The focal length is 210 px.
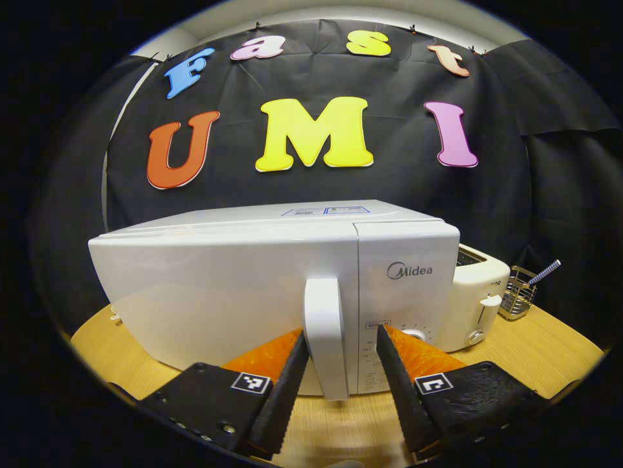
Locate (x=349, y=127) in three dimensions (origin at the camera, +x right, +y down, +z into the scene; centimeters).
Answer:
(10.1, -37.4, 55.3)

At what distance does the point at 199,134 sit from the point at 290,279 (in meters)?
0.698

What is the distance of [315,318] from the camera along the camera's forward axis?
103 millimetres

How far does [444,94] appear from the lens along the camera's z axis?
0.479 metres

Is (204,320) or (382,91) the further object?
(382,91)

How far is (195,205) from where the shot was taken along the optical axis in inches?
22.63

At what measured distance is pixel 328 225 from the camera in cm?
13.4

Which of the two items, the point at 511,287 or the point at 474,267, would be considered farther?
the point at 511,287

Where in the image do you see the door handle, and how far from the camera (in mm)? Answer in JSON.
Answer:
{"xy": [325, 335], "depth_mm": 102}

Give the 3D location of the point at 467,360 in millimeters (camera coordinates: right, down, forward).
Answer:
(223, 221, 189)

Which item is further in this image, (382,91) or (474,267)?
(382,91)

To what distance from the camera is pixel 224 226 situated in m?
0.154

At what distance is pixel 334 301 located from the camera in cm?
10.7

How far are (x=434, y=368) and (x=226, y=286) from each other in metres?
0.139

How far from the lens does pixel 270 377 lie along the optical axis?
0.254 ft

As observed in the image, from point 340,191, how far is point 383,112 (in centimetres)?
34.3

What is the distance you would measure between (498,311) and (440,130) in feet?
2.069

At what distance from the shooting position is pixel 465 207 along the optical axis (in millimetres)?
540

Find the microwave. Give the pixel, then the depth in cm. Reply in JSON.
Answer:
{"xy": [247, 286], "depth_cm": 13.2}
